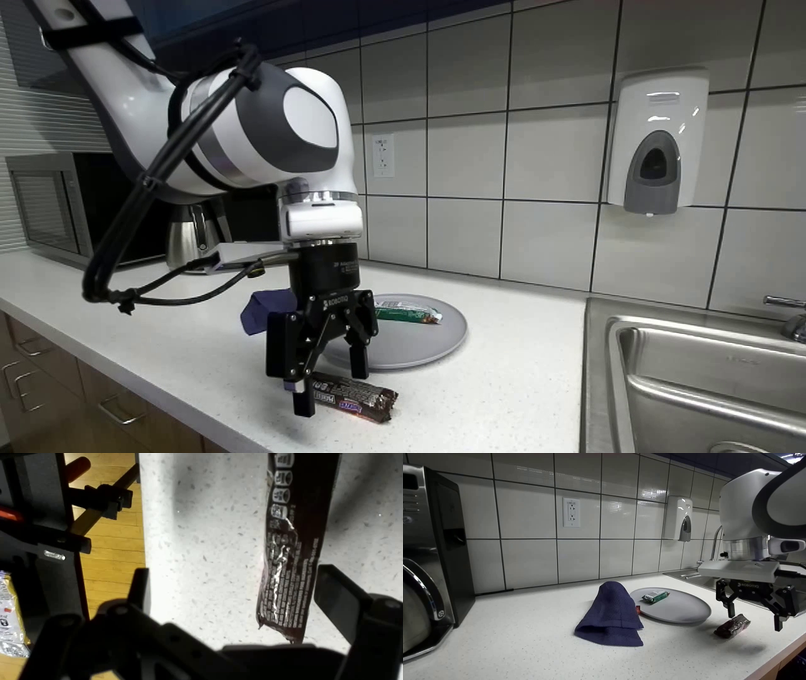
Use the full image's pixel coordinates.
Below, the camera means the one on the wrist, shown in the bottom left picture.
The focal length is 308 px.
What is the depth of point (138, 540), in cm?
123.6
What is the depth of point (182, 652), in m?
0.084
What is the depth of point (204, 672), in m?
0.076
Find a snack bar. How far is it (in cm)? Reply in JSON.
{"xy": [292, 542], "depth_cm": 15.6}
